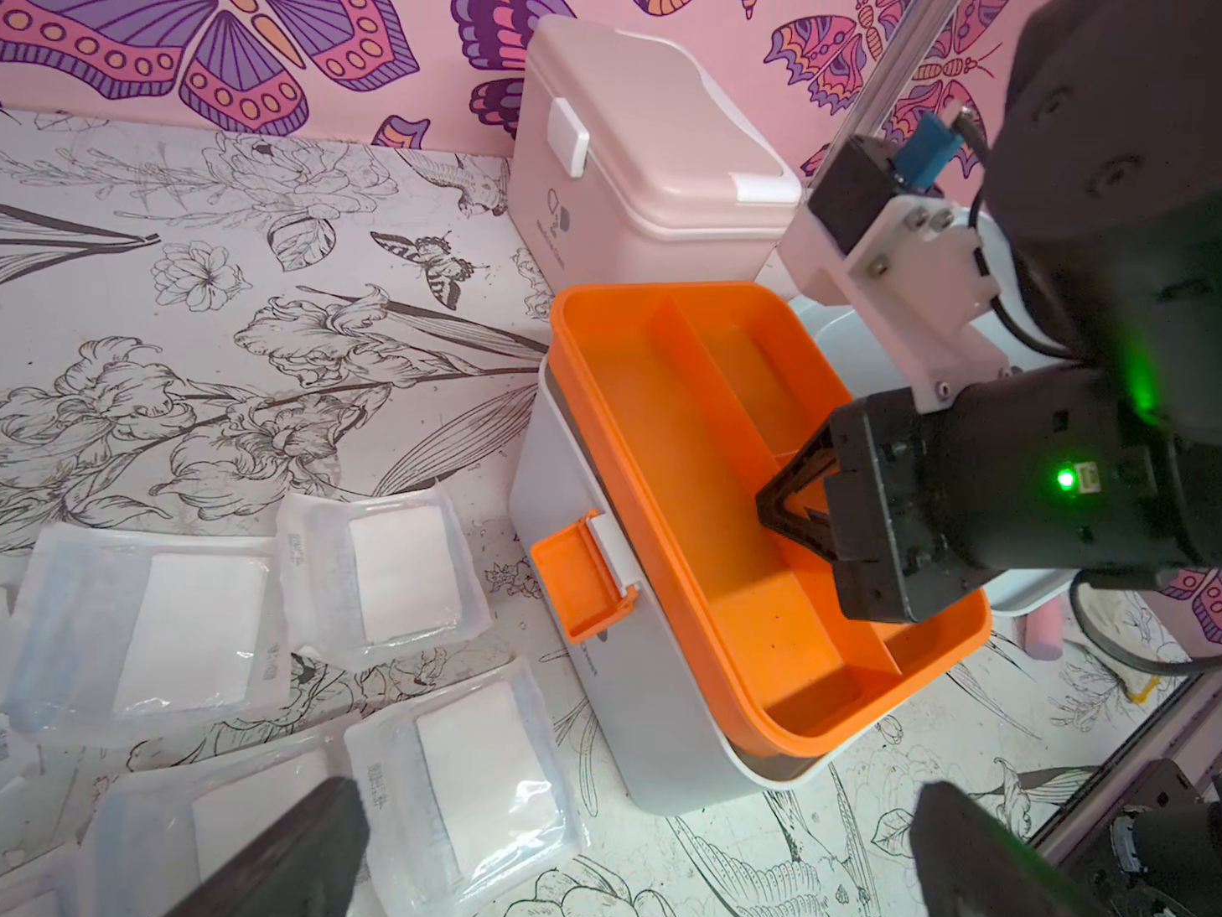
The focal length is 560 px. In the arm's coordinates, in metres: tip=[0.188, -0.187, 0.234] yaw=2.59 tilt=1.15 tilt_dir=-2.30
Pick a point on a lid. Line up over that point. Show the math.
Lid: pixel (682, 155)
Going straight down, the gripper lands at: (472, 899)
Offset right in the picture: about 0.054 m
Offset up in the picture: about 0.390 m
Picture right, in the arm's axes = (cos(yaw), sin(yaw)) = (cos(2.59), sin(2.59)) = (-0.852, 0.524)
Picture up, in the arm's axes = (-sin(yaw), cos(yaw)) = (-0.524, -0.852)
Move = offset right * picture right + offset up * picture up = 0.054 * (-0.852, 0.524) + 0.390 * (-0.524, -0.852) = (-0.250, -0.304) m
Goal = tip + move = (0.188, -0.187) + (-0.250, -0.304) = (-0.062, -0.491) m
Distance to move = sqrt((-0.250)^2 + (-0.304)^2) = 0.394 m
Lined up already (within 0.02 m)? 0.394 >= 0.02, so no
